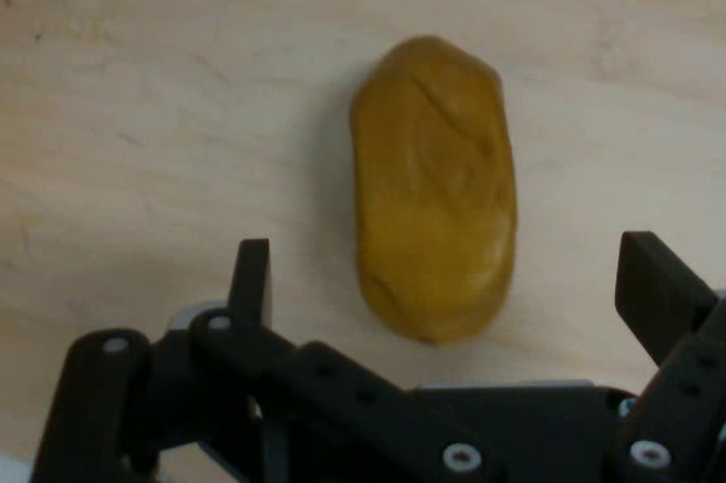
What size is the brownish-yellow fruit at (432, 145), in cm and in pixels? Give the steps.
Actual size ≈ 8.8 cm
Opposite edges: (427, 36), (442, 340)
Apparent size = sqrt((442 - 427)^2 + (340 - 36)^2) = 304 px
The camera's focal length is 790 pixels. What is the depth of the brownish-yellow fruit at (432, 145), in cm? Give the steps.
Distance from the camera = focal length * actual size / apparent size = 790 * 8.8 / 304 = 22.9 cm
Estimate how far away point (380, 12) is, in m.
0.28
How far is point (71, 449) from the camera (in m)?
0.10
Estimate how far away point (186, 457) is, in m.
0.24
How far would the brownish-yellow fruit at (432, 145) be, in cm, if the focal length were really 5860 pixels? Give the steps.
Distance from the camera = focal length * actual size / apparent size = 5860 * 8.8 / 304 = 169.6 cm
